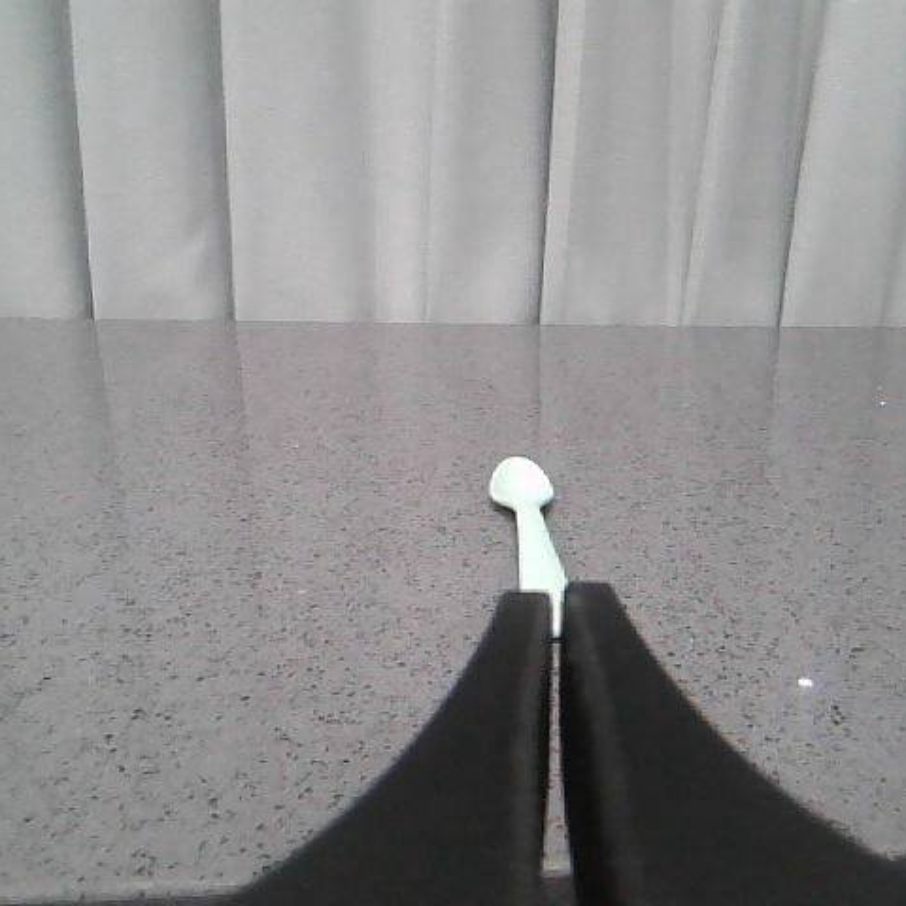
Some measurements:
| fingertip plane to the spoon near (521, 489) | 32 centimeters. |
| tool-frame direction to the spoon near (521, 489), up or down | Down. |
